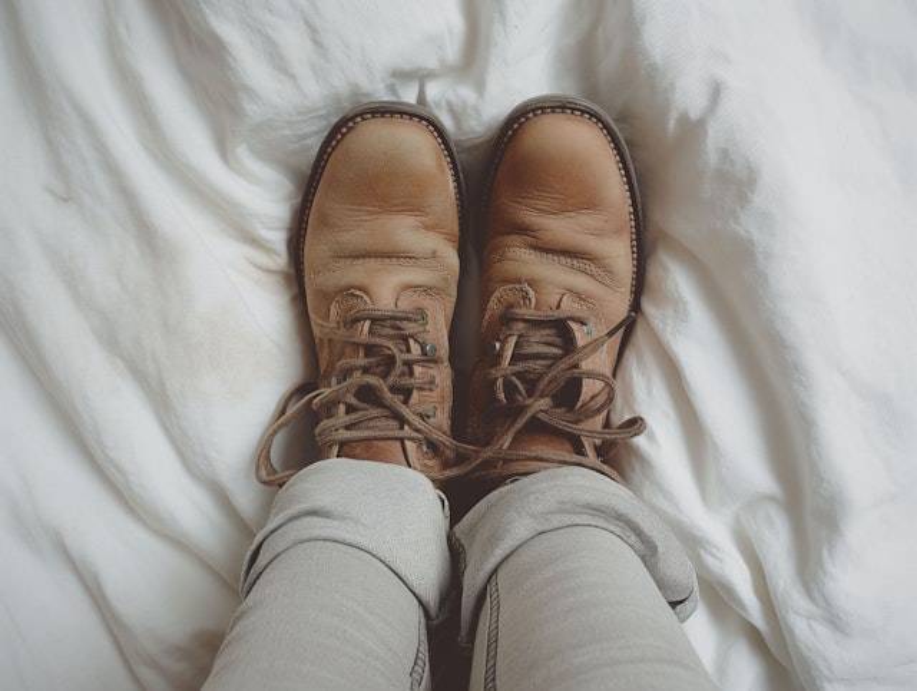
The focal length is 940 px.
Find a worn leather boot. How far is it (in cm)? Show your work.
Position in the image: (555, 294)
Endpoints: (538, 469), (572, 99)
Apparent size = sqrt((572 - 538)^2 + (469 - 99)^2) = 372 px
True size: about 24.3 cm
Distance from the camera = focal length * true size / apparent size = 940 * 24.3 / 372 = 61.4 cm
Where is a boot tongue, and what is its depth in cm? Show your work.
Position in the image: (381, 372)
Endpoints: (376, 459), (389, 321)
Apparent size = sqrt((389 - 376)^2 + (459 - 321)^2) = 139 px
True size: about 8.7 cm
Distance from the camera = focal length * true size / apparent size = 940 * 8.7 / 139 = 58.8 cm
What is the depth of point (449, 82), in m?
0.60
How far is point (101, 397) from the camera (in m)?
0.59
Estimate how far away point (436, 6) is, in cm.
56.4
